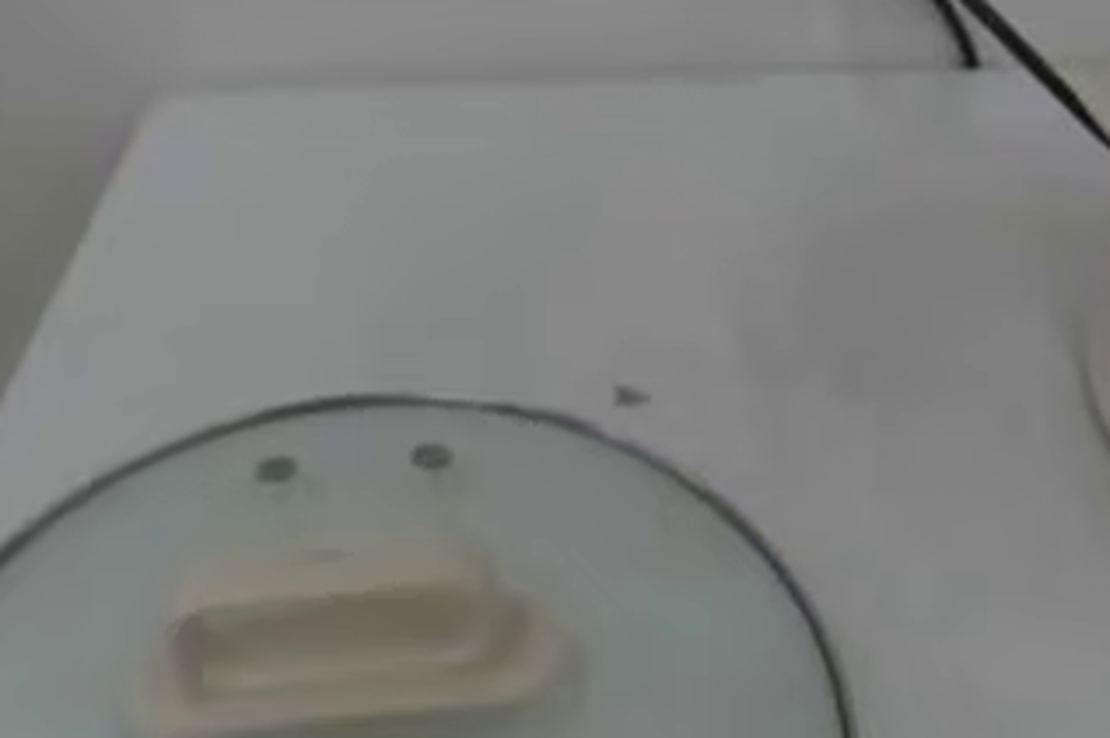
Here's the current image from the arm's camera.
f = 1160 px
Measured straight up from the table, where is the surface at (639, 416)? 0.0 centimeters
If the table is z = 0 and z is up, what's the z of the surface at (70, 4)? 4.9 centimeters
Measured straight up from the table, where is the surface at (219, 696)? 3.2 centimeters
